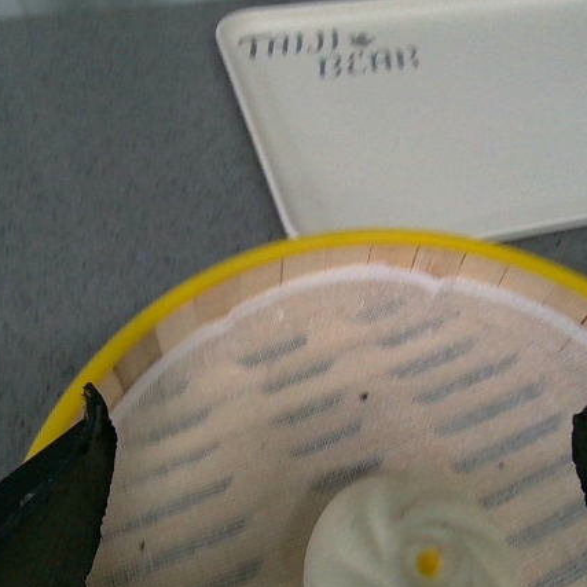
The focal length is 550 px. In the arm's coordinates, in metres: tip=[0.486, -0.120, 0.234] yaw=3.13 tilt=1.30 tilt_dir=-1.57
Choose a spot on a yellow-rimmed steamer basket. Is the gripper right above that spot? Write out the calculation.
Yellow-rimmed steamer basket: pixel (327, 360)
Going straight down, the gripper lands at: (326, 551)
Gap right in the picture ≈ 0.004 m
Gap up in the picture ≈ 0.077 m
Picture right, in the arm's axes = (cos(yaw), sin(yaw)) = (cos(3.13), sin(3.13)) = (-1.000, 0.012)
Picture up, in the arm's axes = (-sin(yaw), cos(yaw)) = (-0.012, -1.000)
Move = gap right × picture right + gap up × picture up = 0.004 × (-1.000, 0.012) + 0.077 × (-0.012, -1.000) = (-0.005, -0.077) m
Goal = tip + move = (0.486, -0.120) + (-0.005, -0.077) = (0.481, -0.197) m
Length of the move = √((-0.005)² + (-0.077)²) = 0.077 m
Lined up (within 0.02 m)? 0.077 ≥ 0.02, so no
